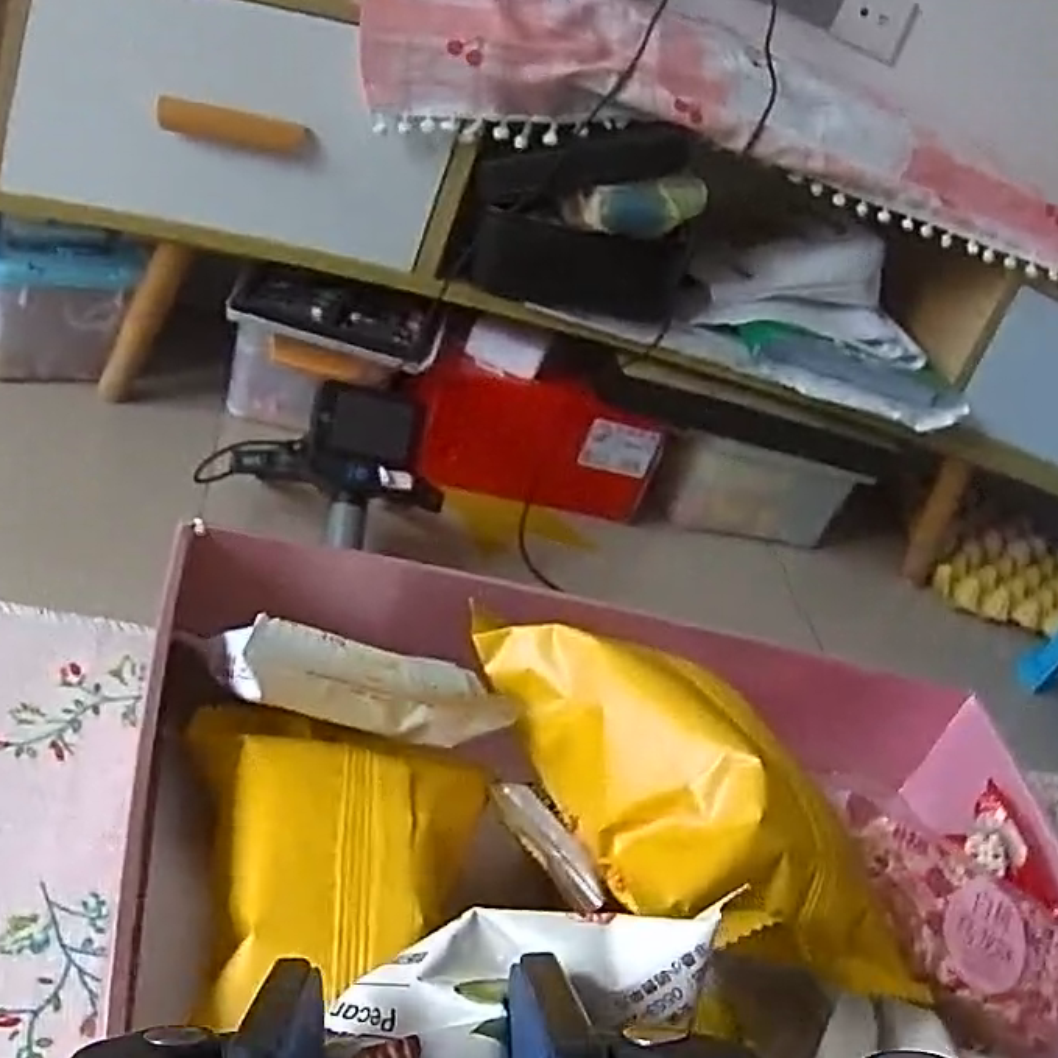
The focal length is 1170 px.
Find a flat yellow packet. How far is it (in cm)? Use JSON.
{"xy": [331, 862], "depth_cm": 22.5}
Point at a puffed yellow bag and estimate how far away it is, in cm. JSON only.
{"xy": [658, 784], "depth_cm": 23.8}
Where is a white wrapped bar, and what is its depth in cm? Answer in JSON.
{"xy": [362, 683], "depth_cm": 25.1}
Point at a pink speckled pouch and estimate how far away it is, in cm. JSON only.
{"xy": [985, 924], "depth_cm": 25.4}
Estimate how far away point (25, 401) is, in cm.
100.6
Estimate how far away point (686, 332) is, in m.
1.00
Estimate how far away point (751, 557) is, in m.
1.18
